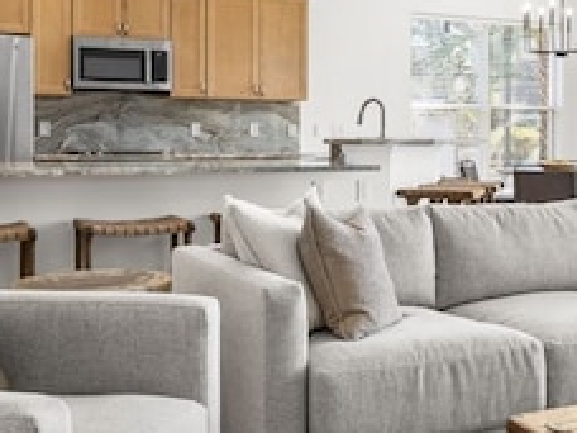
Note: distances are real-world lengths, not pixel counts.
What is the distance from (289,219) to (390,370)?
2.34 ft

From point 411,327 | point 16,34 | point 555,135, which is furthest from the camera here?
point 555,135

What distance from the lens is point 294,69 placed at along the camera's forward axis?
7616 millimetres

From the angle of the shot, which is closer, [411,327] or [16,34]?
[411,327]

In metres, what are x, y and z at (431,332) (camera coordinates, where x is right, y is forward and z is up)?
(0.44, 2.75, -0.35)

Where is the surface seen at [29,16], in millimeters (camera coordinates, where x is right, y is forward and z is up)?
(-1886, 6808, 1480)

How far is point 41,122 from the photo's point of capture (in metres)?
7.22

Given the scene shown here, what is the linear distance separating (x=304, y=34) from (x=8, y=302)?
5.69 metres

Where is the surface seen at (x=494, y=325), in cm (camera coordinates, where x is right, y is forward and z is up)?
(68, 294, -35)

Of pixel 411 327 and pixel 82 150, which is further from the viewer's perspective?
pixel 82 150

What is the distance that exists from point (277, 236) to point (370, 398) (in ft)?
2.03

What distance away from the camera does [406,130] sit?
831cm

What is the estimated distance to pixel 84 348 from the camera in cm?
223

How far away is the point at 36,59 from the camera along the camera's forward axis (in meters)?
6.88

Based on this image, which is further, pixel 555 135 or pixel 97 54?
pixel 555 135

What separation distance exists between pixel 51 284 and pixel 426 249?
130 cm

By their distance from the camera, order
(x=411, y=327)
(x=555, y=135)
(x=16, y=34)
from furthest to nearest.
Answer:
(x=555, y=135), (x=16, y=34), (x=411, y=327)

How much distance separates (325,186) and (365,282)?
238 centimetres

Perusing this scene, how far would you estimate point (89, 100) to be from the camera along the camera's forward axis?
7341 mm

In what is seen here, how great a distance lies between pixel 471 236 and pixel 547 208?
45 cm

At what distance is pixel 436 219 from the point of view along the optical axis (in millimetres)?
3370

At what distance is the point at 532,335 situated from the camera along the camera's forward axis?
9.33ft

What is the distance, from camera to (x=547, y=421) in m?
2.16
